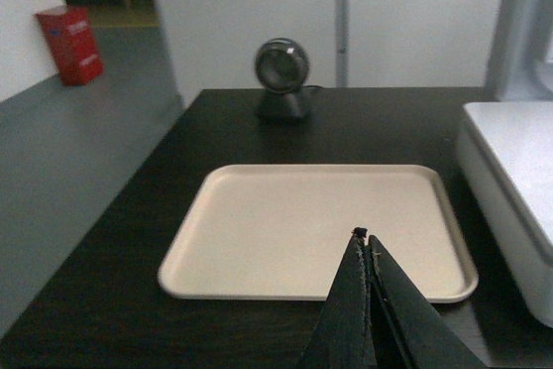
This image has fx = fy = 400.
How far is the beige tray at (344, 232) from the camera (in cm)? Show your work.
True size ~ 30.5 cm
Endpoints: (179, 230), (459, 234)
Size in pixels = sqrt((459 - 179)**2 + (234 - 230)**2) = 280 px
Depth = focal length * true size / size in pixels = 400 * 30.5 / 280 = 43.6 cm
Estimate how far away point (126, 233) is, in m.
0.449
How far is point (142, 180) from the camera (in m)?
0.543
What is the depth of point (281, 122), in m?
0.678
